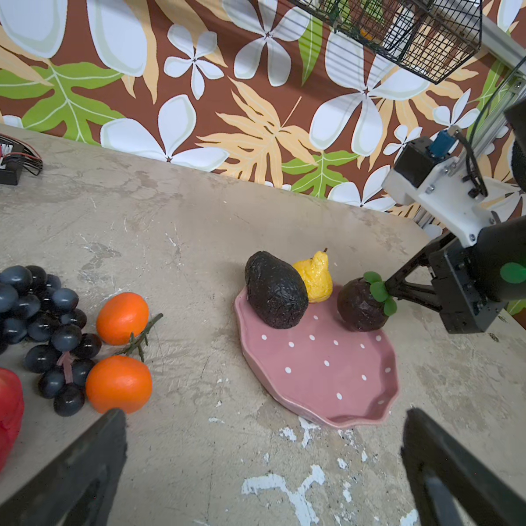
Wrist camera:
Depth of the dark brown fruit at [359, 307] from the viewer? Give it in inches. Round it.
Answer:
13 inches
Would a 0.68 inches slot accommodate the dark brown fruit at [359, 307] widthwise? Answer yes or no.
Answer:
no
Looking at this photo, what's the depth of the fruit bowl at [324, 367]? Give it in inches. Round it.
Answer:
12 inches
